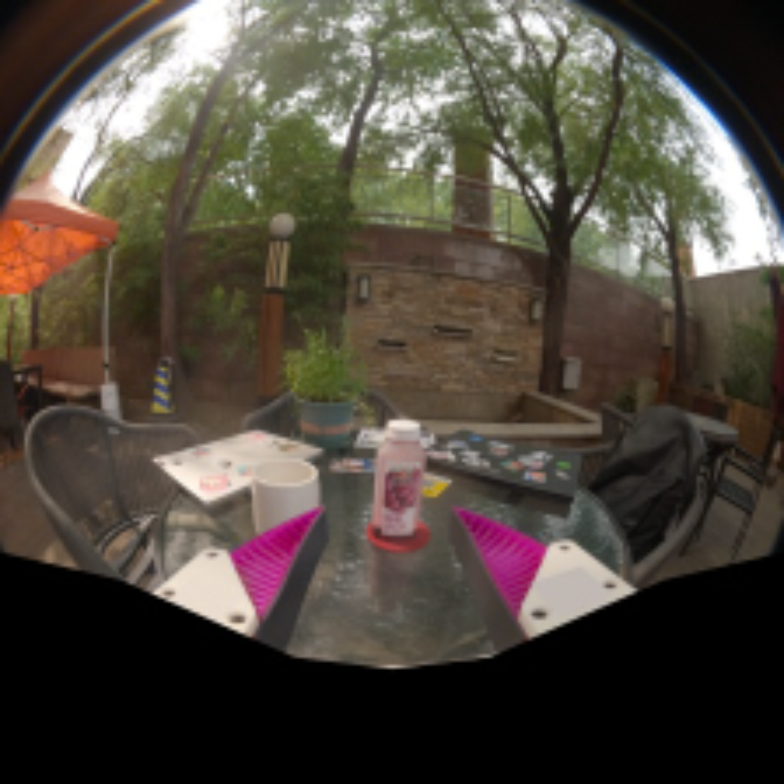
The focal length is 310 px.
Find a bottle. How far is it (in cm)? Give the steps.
Pixel: (400, 460)
Opposite edges: (375, 476), (420, 479)
Size in the image = √((420 - 375)² + (479 - 476)²) = 45 px
Actual size ≈ 5.6 cm
Distance from the camera = focal length × actual size / size in the image = 310 × 5.6 / 45 = 38.6 cm
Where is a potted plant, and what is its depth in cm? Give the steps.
Pixel: (323, 379)
Opposite edges: (288, 388), (365, 388)
Size in the image = 365 - 288 = 77 px
Actual size ≈ 18.6 cm
Distance from the camera = focal length × actual size / size in the image = 310 × 18.6 / 77 = 74.9 cm
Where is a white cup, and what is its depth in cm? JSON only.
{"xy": [281, 491], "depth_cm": 32.6}
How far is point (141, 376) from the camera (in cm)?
267.4
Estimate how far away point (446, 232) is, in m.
3.23
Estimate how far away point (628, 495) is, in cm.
51.3
